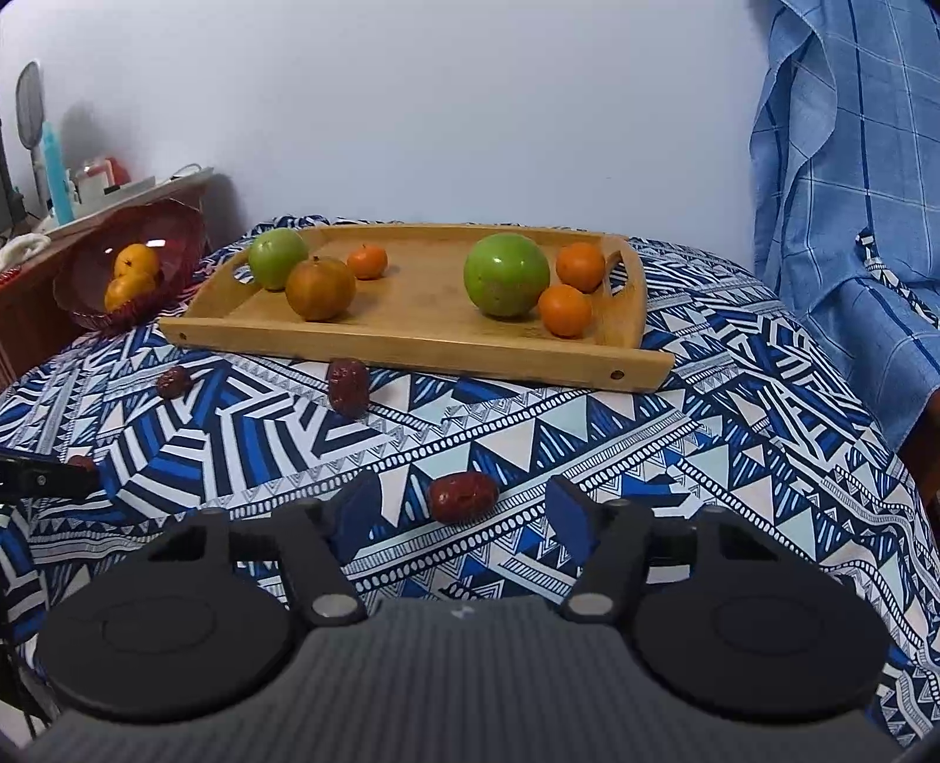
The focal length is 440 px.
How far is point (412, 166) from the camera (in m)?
0.638
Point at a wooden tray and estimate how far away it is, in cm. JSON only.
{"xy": [416, 316], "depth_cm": 31.6}
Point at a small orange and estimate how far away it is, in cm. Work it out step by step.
Pixel: (563, 306)
Opposite edges: (539, 311), (591, 311)
Size in the image = 591 - 539 = 52 px
Real size ≈ 3.4 cm
Distance from the camera = focal length * real size / size in the image = 440 * 3.4 / 52 = 28.8 cm
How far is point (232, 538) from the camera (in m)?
0.075
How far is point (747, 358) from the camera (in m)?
0.288
